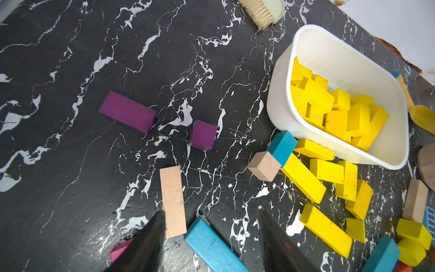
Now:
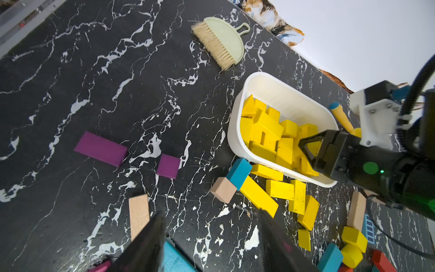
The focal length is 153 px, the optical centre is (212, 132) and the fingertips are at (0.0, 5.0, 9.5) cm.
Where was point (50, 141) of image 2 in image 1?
[73, 101]
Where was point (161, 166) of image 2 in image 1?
[196, 135]
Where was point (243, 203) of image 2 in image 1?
[285, 183]
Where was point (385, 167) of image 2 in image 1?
out of view
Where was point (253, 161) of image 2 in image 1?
[299, 135]
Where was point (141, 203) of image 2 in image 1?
[174, 175]
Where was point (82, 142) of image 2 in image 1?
[107, 103]
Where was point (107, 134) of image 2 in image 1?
[134, 97]
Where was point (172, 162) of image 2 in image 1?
[208, 130]
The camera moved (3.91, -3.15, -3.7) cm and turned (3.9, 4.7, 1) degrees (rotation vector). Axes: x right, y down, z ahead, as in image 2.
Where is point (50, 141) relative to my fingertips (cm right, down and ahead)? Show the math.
In image 1: (73, 101)
Lens distortion: small, but non-square pixels can throw off triangulation
Depth ≈ 20.9 cm
Right of the camera ≈ -22.3 cm
Down from the camera ≈ 1.1 cm
From the fingertips = (right, down, depth) - fingertips = (-22.3, 1.1, 20.9) - (0.0, 5.0, 9.5) = (-22.3, -3.9, 11.4) cm
Would the fingertips close on that exact spot? no
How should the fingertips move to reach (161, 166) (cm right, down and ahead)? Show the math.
In image 1: (196, 135)
Lens distortion: small
Corrected for the turn = (196, 135) rotated by (-3.9, -4.7, -1) degrees = (183, 146)
Shift in x = 183 - 161 = 22 px
Pixels from centre = 183 - 212 = -29 px
Depth = (focal length · move right - pixels from centre · move ahead) / shift = (153 · 3.91 - (-29) · (-3.7)) / 22 = (598.23 - 107.3) / 22 = 490.93 / 22 = 22.3 cm
Right of the camera ≈ -7.5 cm
Down from the camera ≈ 4.6 cm
From the fingertips = (right, down, depth) - fingertips = (-7.5, 4.6, 22.3) - (0.0, 5.0, 9.5) = (-7.5, -0.4, 12.8) cm
Would the fingertips close on that exact spot? no
